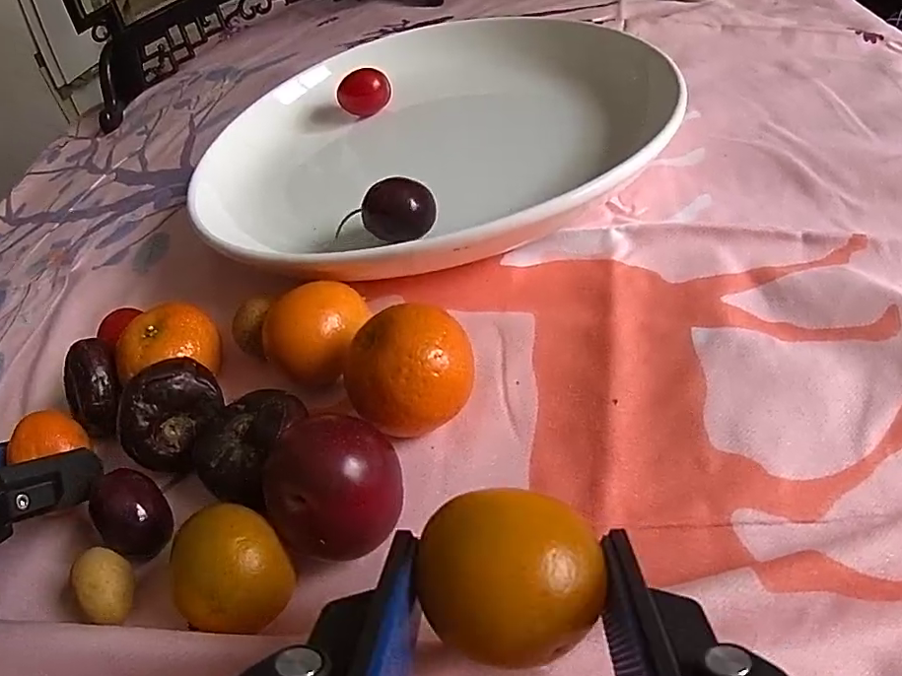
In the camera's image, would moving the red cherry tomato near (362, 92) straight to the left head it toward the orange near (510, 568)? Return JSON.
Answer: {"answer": "no"}
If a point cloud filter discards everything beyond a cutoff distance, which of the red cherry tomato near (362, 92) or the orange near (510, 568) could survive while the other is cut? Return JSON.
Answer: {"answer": "the orange"}
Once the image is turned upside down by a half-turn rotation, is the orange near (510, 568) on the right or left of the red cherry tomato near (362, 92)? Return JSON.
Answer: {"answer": "left"}
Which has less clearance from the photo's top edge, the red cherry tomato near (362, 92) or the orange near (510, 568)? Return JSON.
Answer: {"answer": "the red cherry tomato"}
